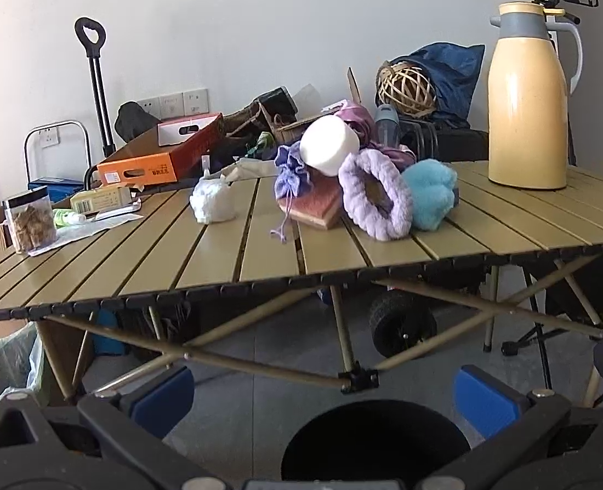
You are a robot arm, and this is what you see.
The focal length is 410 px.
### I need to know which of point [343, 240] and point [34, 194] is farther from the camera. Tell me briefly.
The farther one is point [34, 194].

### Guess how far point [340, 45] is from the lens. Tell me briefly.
I'd estimate 130.6 cm.

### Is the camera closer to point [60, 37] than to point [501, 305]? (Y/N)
N

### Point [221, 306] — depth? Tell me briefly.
Close to 141.4 cm.

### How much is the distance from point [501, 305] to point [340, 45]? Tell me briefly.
Approximately 115.0 cm.

